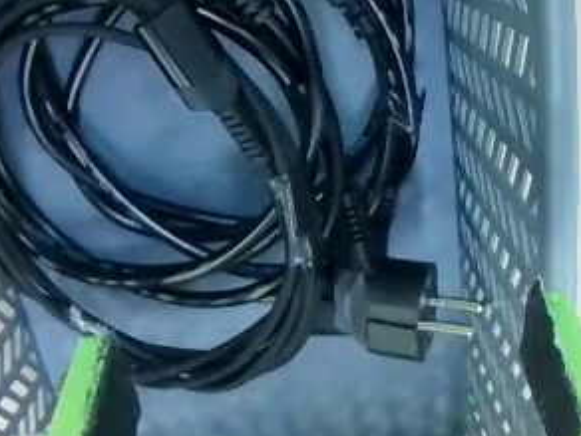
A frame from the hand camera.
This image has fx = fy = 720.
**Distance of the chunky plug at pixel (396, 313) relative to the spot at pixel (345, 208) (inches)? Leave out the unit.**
1.8

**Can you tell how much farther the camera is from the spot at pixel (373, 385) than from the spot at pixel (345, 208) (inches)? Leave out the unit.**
2.8

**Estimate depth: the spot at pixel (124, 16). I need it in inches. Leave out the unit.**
10.5

